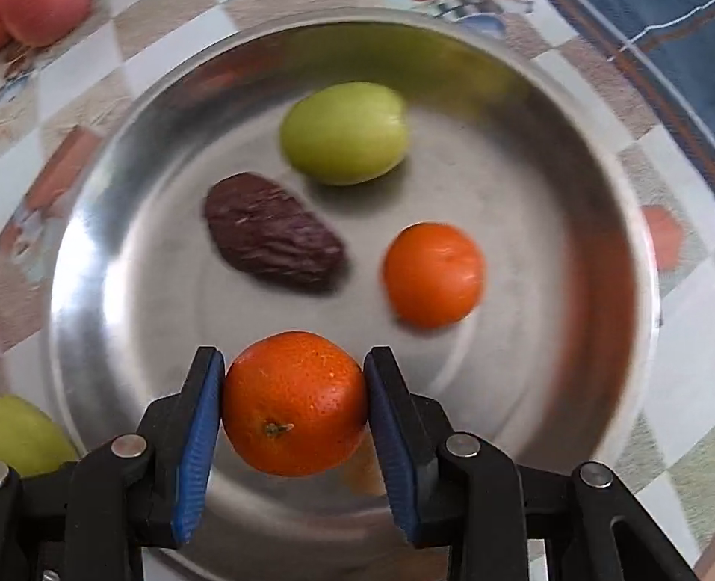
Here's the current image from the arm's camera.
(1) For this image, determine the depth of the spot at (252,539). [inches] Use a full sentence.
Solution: From the viewpoint of this photo, the spot at (252,539) is 5.9 in away.
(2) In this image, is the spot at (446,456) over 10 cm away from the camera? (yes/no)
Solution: no
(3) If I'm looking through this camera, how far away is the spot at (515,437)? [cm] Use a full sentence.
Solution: In camera coordinates, the spot at (515,437) has a depth of 15.5 cm.
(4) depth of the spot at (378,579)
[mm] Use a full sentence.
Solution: The spot at (378,579) sits 130 mm from the camera.
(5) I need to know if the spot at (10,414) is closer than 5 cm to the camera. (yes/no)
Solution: no
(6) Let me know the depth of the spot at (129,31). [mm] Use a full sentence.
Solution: The spot at (129,31) sits 219 mm from the camera.
